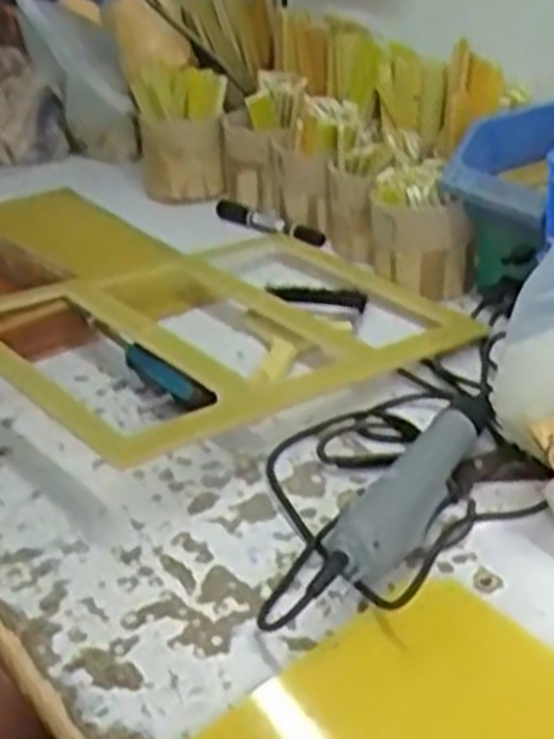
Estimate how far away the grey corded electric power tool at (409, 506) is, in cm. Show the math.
Opposite edges: (478, 434), (341, 573)
True size parallel to the image plane ≈ 12.3 cm
Size in the image = √((478 − 341)² + (573 − 434)²) = 195 px
Focal length ≈ 1060 px
Depth = focal length × true size ÷ size in the image = 1060 × 12.3 ÷ 195 = 66.9 cm
